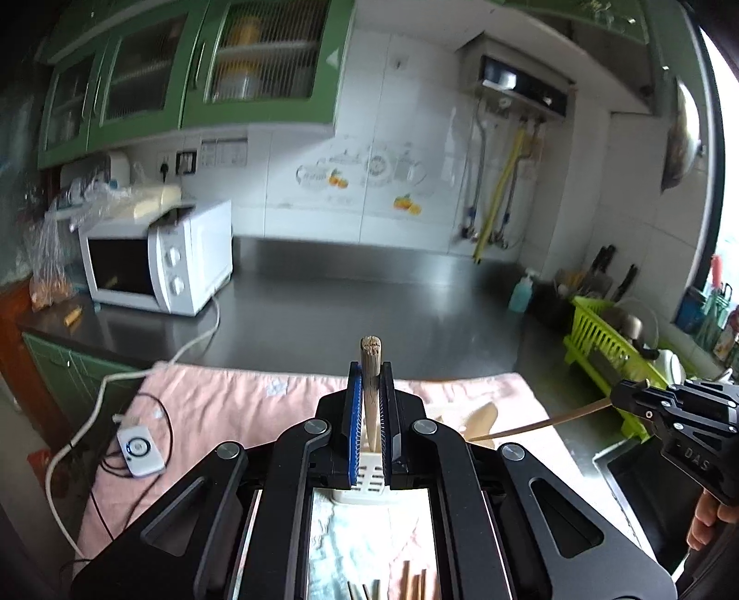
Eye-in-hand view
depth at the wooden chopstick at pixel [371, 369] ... 0.115 m
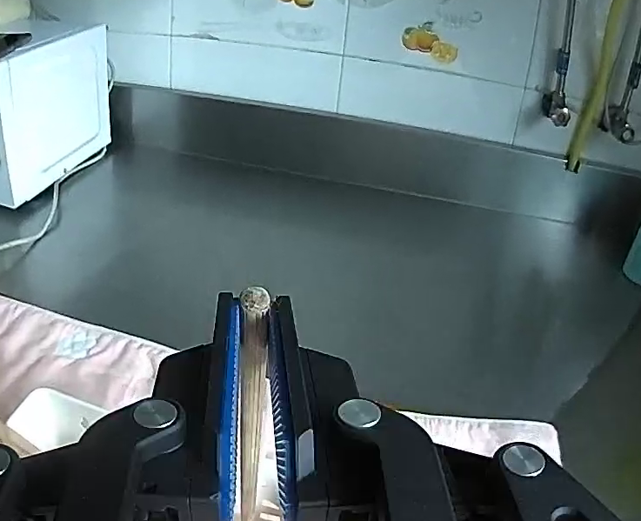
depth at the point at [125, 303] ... 0.641 m
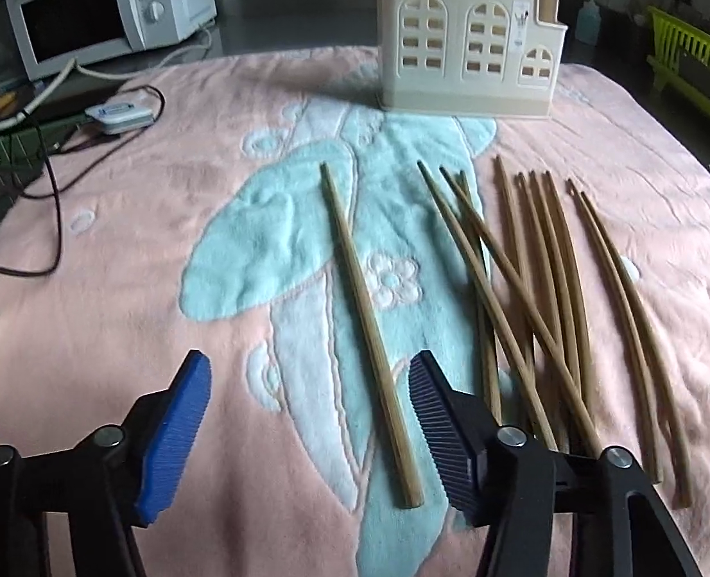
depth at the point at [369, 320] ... 0.197 m
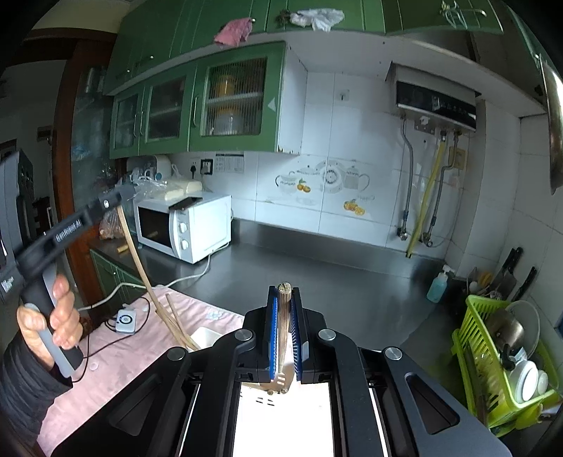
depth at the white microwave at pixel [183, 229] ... 0.813 m
